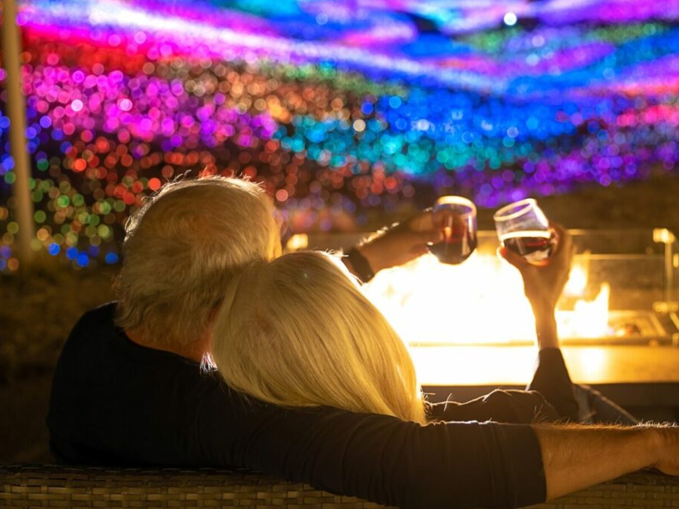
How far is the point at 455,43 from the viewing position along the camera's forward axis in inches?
451

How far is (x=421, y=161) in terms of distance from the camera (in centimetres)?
807

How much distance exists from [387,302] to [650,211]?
3.67 m

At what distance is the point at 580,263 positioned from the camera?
8.68 feet

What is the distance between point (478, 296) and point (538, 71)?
840cm

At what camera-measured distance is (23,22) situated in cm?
1125

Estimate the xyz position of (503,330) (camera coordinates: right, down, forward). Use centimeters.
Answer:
(38, 18, 264)

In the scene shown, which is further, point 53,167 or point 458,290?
point 53,167

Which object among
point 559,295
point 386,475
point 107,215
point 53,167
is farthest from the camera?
point 53,167

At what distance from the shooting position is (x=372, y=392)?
1.34 metres

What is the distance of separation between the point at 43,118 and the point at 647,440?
8124 mm

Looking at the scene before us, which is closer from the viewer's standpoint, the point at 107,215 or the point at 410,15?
the point at 107,215

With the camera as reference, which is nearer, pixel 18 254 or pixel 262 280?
pixel 262 280

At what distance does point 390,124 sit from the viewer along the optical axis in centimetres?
926

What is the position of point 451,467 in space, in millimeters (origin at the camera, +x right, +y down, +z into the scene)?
(122, 232, 1237)

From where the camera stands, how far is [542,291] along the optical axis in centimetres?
201

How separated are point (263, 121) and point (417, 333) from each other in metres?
6.58

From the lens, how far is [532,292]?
6.63ft

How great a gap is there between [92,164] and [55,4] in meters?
4.10

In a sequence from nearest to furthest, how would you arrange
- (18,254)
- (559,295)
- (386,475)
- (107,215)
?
1. (386,475)
2. (559,295)
3. (18,254)
4. (107,215)

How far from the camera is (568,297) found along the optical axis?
2676mm

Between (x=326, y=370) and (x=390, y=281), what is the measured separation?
1412mm

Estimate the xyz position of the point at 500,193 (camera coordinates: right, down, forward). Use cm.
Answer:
(99, -37, 694)
